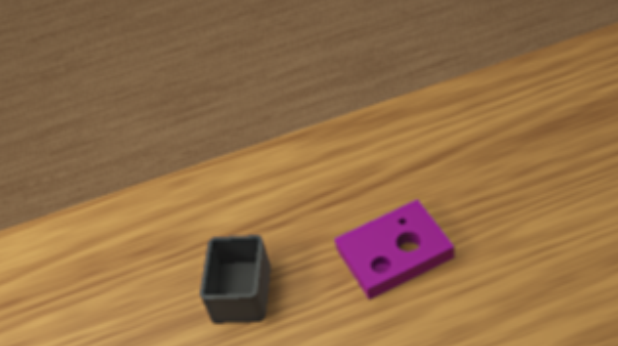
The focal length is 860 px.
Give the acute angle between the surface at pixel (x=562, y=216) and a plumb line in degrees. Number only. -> 90
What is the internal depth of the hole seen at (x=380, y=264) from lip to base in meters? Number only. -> 0.012
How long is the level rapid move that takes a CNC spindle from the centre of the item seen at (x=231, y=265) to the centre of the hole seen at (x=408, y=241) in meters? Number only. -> 0.160
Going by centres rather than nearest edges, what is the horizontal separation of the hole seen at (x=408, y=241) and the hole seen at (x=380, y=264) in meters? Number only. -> 0.035
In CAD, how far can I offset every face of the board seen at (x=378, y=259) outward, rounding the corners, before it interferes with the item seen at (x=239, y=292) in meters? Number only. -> 0.063
